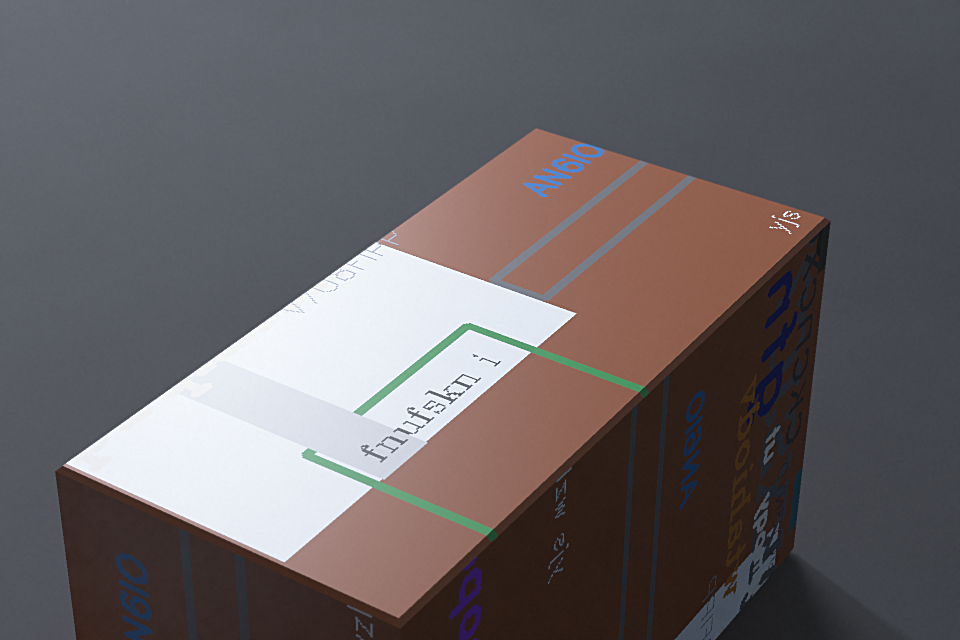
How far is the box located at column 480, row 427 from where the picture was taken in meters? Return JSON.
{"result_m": 0.298}

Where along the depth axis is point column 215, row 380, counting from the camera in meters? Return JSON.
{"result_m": 0.307}

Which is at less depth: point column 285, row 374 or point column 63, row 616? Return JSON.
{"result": "point column 285, row 374"}

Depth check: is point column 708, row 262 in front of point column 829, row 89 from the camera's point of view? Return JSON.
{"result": true}

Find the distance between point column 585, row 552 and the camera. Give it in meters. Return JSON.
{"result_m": 0.305}

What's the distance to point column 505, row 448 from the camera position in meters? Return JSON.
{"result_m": 0.293}

